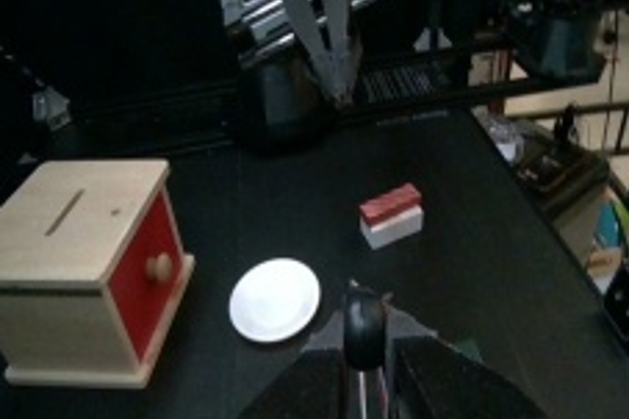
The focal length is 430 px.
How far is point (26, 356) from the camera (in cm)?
41.1
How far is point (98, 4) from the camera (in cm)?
72.2
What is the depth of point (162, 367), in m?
0.431
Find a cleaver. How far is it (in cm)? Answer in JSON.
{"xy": [361, 339], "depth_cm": 12.3}
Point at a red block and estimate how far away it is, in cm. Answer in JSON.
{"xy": [392, 212], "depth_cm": 52.5}
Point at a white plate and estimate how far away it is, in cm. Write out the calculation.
Location: (272, 301)
Endpoints: (231, 301), (320, 301)
Apparent span = 320 - 231 = 89 px
Actual span ≈ 9.8 cm
Distance from the camera = focal length · actual span / apparent span = 430 · 9.8 / 89 = 47.3 cm
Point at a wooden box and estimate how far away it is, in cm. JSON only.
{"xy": [84, 273], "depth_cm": 35.3}
